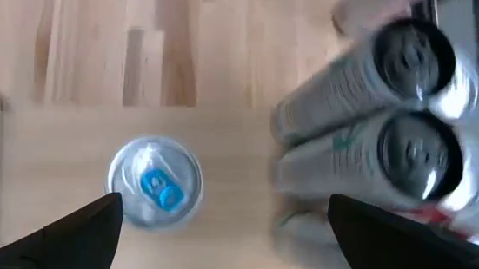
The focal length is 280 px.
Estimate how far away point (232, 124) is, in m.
0.304
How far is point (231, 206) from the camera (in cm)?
29.3
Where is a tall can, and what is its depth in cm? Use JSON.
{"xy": [389, 74], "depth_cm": 16.2}
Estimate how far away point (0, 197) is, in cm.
26.0
